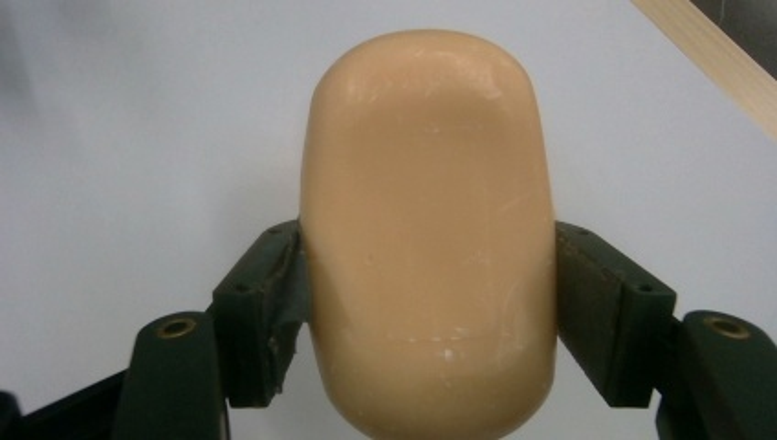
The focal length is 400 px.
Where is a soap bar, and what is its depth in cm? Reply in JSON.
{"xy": [427, 208], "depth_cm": 8.1}
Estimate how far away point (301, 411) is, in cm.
17.6
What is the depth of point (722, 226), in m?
0.240
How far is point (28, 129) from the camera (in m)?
0.213
